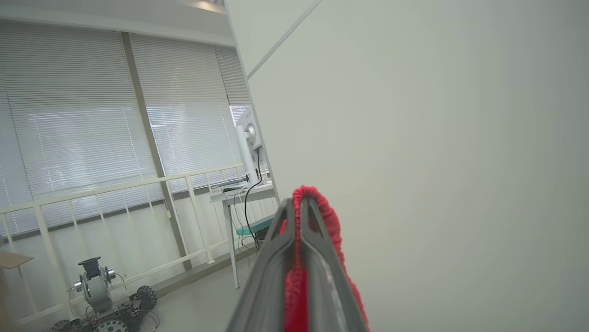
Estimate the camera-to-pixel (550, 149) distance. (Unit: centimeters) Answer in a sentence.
Pixel (550, 149) lies at roughly 23.7 cm from the camera.

